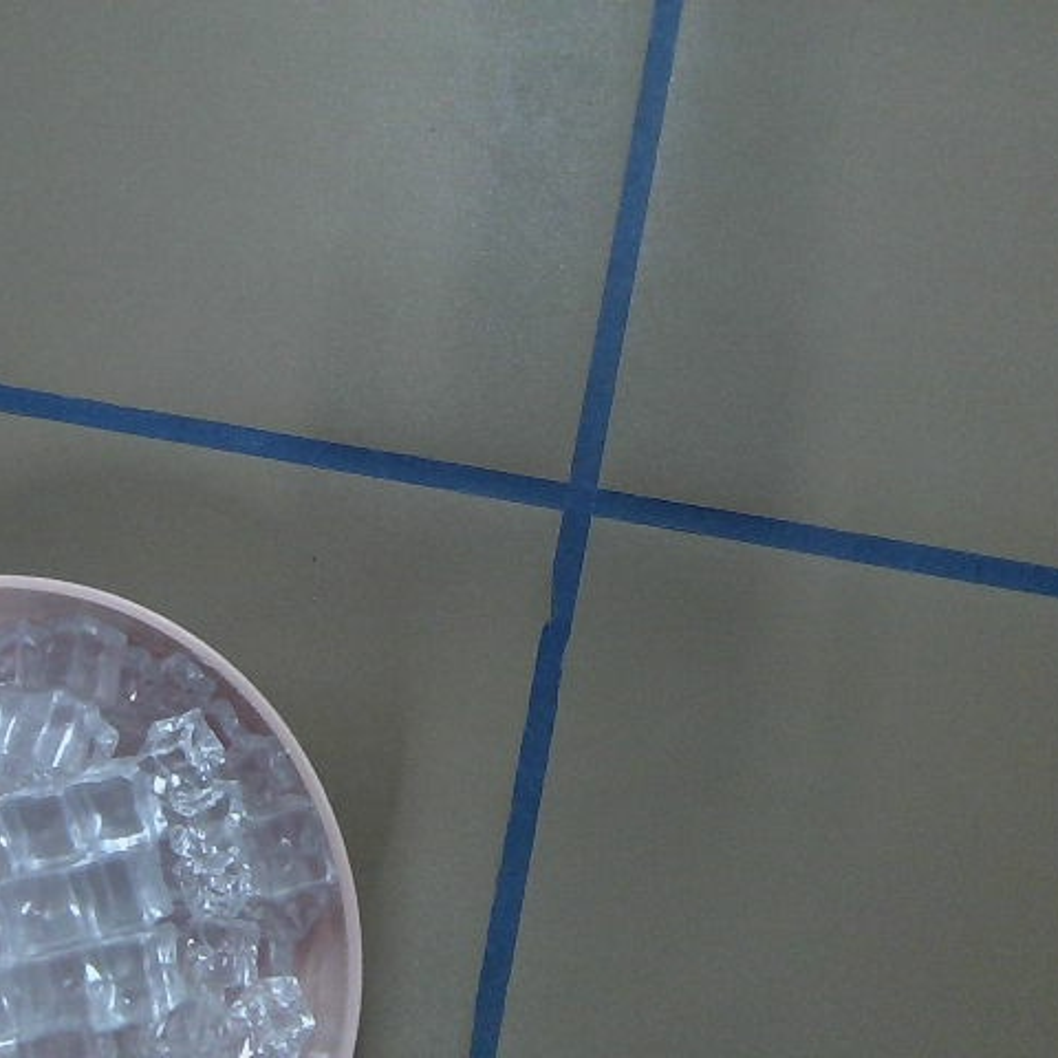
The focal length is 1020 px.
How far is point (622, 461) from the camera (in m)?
0.363
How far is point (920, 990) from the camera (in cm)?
34.1
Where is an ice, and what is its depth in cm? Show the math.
Position in the image: (274, 1012)
Edge pixels: (234, 1017), (311, 1017)
Apparent span = 311 - 234 = 77 px
Actual span ≈ 2.3 cm
Depth = focal length × actual span / apparent span = 1020 × 2.3 / 77 = 30.5 cm
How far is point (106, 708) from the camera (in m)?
0.311
